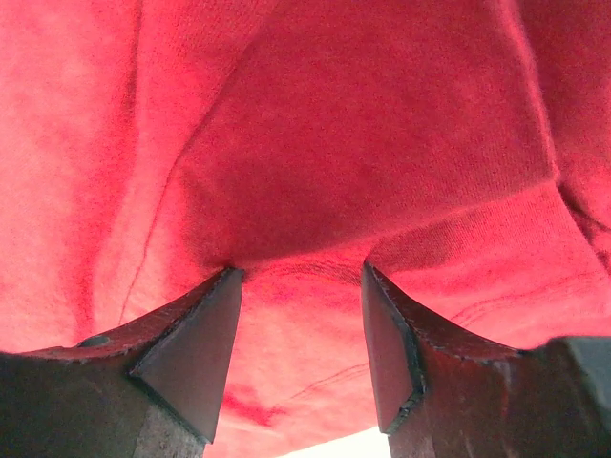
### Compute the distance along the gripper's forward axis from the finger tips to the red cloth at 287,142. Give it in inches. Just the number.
0.6

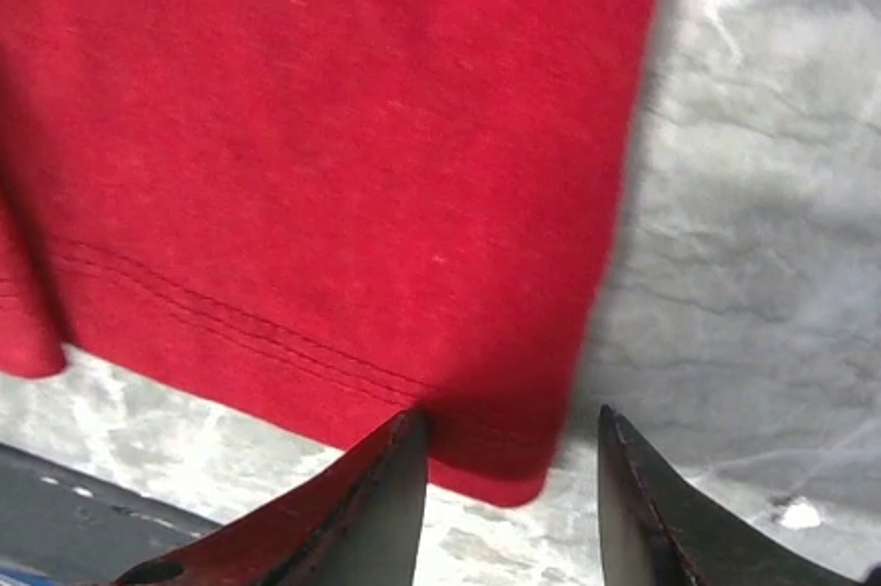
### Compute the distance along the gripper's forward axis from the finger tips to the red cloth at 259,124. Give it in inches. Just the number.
1.0

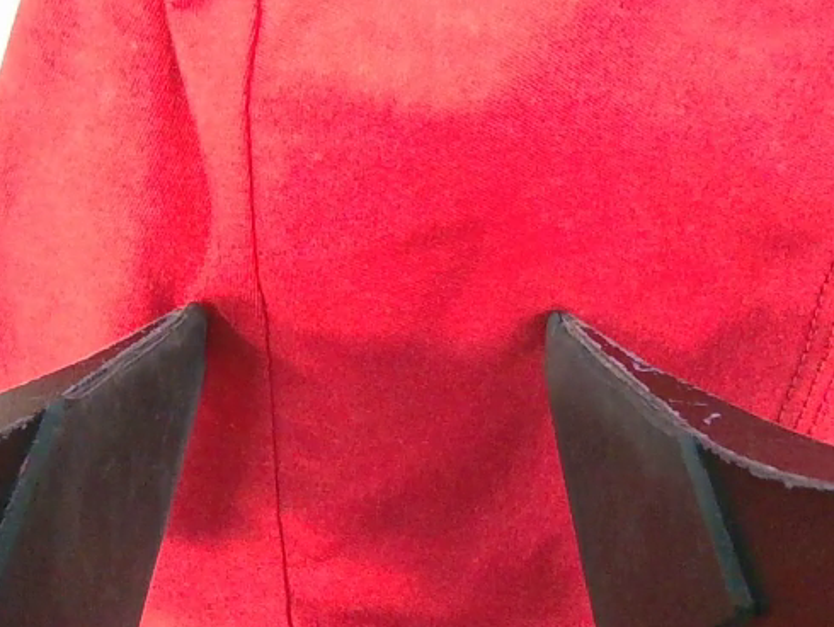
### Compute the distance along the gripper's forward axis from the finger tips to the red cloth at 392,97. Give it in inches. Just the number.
1.2

